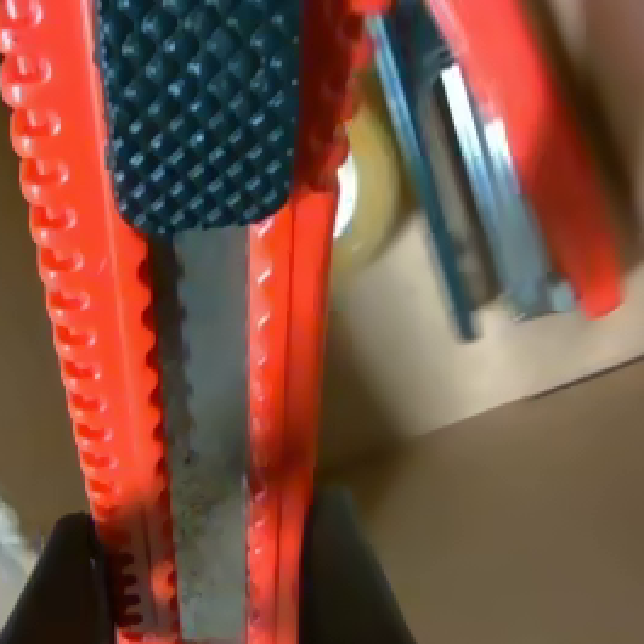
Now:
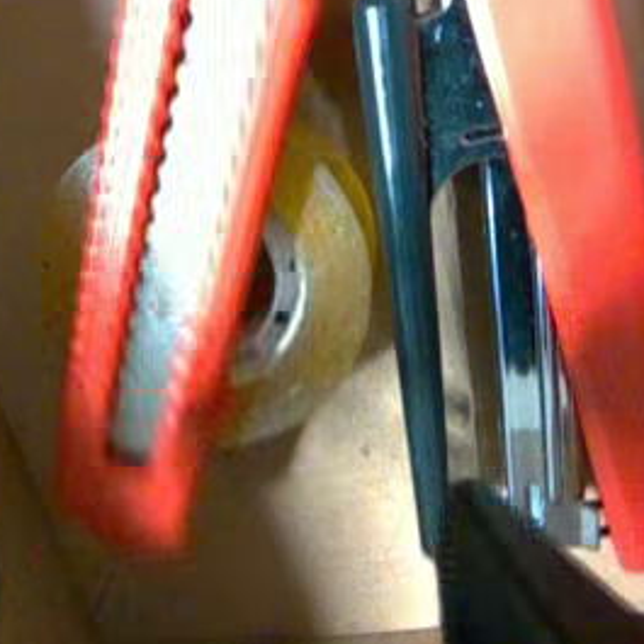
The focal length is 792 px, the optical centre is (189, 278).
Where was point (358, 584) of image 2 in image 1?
[418, 395]
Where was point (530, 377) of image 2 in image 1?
[502, 202]
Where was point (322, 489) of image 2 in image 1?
[380, 329]
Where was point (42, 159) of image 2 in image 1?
hidden
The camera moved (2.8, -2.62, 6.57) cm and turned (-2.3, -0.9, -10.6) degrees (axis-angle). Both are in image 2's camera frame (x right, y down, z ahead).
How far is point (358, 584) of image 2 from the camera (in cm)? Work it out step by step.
Match in image 1: (418, 395)
Lens distortion: small
With the camera's turn undone = (418, 395) rotated by (2.3, 0.9, 10.6) degrees = (408, 404)
Disparity in y = 404 − 584 = -180 px
Pixels from centre = 404 − 278 = 126 px
Depth = (focal length × move down − pixels from centre × move ahead) / disparity = (792 × (-2.62) − 126 × 6.57) / (-180) = (-2075.04 − 827.82) / (-180) = -2902.86 / (-180) = 16.1 cm
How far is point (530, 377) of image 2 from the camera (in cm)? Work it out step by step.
Match in image 1: (502, 202)
Lens distortion: small
With the camera's turn undone = (502, 202) rotated by (2.3, 0.9, 10.6) degrees = (529, 230)
Disparity in y = 230 − 377 = -147 px
Pixels from centre = 230 − 278 = -48 px
Depth = (focal length × move down − pixels from centre × move ahead) / disparity = (792 × (-2.62) − (-48) × 6.57) / (-147) = (-2075.04 − (-315.36)) / (-147) = -1759.68 / (-147) = 12.0 cm
